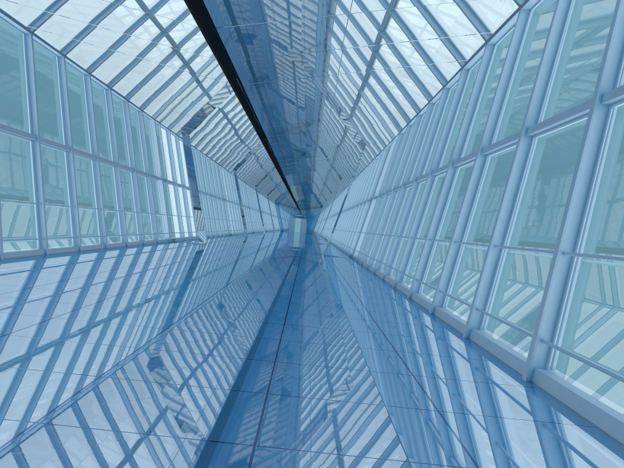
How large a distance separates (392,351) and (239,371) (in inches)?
71.5

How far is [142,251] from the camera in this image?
1776 cm

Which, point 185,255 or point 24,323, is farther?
point 185,255

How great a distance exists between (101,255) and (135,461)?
1221 cm

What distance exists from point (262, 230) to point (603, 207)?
38.7 m

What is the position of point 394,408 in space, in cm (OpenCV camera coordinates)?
(47, 95, 431)

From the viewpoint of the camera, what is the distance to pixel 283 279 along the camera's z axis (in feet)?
42.5

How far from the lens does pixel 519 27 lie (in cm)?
952

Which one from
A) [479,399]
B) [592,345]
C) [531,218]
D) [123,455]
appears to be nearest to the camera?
[123,455]

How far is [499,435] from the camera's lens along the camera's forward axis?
13.1 ft

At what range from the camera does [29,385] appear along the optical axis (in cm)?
400

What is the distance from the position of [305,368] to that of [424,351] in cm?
162

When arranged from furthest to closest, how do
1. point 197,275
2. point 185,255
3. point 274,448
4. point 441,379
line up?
point 185,255
point 197,275
point 441,379
point 274,448

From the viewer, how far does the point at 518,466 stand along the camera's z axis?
11.5 feet

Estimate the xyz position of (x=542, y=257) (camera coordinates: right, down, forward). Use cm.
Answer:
(833, 73, 2518)

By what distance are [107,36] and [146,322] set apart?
6.94 metres

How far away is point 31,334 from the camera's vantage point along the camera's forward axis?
540cm

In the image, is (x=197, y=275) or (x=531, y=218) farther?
(x=531, y=218)

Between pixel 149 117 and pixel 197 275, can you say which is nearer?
pixel 197 275

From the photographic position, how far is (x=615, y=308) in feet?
98.2

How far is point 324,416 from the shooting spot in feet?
13.1

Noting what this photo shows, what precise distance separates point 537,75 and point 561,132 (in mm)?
22868

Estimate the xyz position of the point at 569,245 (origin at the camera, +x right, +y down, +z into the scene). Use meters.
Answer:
(2.07, 0.07, 5.55)
